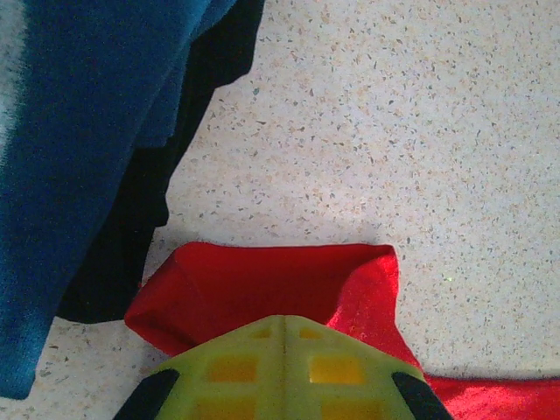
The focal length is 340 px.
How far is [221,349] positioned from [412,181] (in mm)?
192

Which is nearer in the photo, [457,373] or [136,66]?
[136,66]

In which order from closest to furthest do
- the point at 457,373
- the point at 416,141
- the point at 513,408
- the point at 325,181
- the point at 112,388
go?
the point at 112,388 → the point at 325,181 → the point at 416,141 → the point at 457,373 → the point at 513,408

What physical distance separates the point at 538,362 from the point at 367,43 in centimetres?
30.7

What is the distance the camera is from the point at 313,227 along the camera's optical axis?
7.80 inches

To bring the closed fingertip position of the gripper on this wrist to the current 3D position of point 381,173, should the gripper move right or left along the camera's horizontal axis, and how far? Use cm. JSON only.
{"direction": "right", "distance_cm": 6.4}

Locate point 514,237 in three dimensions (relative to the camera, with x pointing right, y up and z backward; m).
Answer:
(0.193, -0.023, -0.277)

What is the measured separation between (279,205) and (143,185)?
0.083 m

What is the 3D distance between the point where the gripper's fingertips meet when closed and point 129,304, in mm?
77

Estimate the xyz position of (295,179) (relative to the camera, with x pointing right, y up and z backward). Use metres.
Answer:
(0.009, 0.017, -0.192)

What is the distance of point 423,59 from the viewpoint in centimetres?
22.8

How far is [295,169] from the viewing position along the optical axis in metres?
0.192

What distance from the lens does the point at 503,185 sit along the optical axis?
0.268 metres

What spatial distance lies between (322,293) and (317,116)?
0.100 m

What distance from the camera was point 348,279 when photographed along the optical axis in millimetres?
195

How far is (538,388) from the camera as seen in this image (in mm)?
292

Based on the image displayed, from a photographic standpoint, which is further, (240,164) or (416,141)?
(416,141)

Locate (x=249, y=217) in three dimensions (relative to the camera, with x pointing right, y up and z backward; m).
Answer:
(-0.016, -0.004, -0.182)

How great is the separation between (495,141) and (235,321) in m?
0.238

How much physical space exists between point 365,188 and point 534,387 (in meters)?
0.247

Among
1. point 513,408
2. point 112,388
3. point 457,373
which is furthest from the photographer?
point 513,408

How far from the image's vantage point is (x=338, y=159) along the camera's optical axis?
7.99 inches

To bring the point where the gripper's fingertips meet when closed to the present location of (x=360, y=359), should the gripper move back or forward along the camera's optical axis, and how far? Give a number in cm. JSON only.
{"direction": "back", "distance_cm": 2.5}

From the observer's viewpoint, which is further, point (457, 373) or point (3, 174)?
point (457, 373)

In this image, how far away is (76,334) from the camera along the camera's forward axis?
0.151 m

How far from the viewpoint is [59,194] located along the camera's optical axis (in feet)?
0.263

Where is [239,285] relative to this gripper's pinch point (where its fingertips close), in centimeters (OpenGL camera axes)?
(-2.2, -0.4, -7.7)
